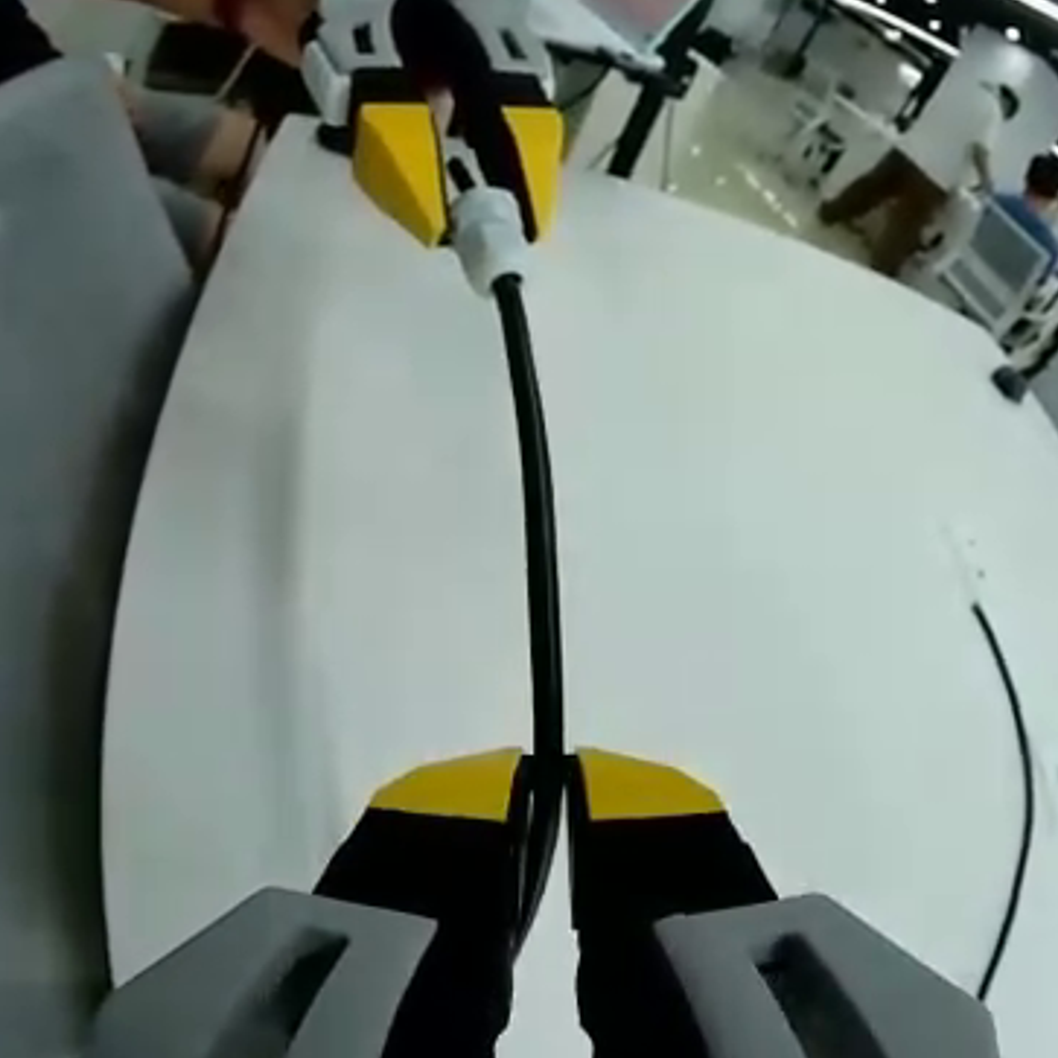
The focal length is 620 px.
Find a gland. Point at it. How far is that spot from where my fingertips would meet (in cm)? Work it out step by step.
Where the fingertips would meet: at (546, 740), depth ≈ 12.5 cm
Gland: at (488, 249), depth ≈ 15.5 cm
Ahead = object depth - fingertip depth = 15.5 - 12.5 = 3.0 cm
Right of the fingertips ≈ -1.5 cm
Down from the fingertips ≈ -11.6 cm
Total distance = √(ahead² + right² + down²) = √(3.0² + (-1.5)² + (-11.6)²) = 12.1 cm
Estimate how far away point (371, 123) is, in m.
0.155
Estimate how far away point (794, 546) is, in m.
0.370
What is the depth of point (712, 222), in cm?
67.4
